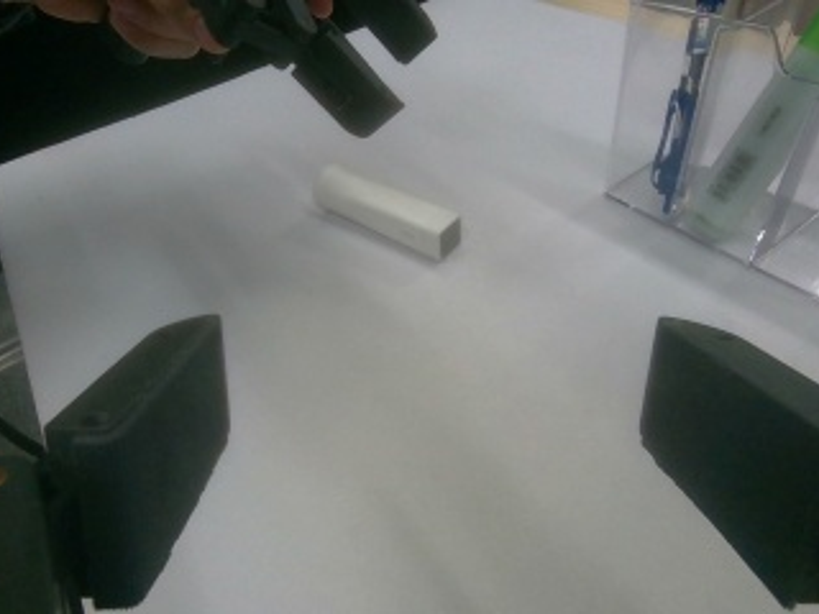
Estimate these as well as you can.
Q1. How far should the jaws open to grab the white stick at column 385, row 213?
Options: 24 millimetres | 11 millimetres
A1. 24 millimetres

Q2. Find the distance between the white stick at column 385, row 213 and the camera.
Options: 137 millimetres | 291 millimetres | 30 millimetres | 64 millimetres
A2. 291 millimetres

